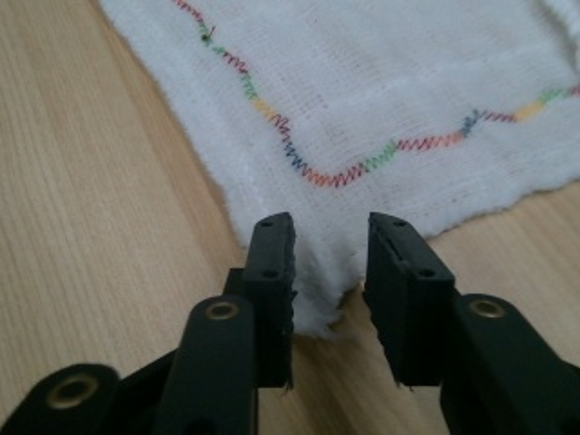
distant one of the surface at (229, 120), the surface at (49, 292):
The surface at (229, 120)
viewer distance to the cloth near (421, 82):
142 millimeters
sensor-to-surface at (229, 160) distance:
130 millimeters
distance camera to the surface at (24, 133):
132 millimeters
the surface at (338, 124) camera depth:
136 millimeters
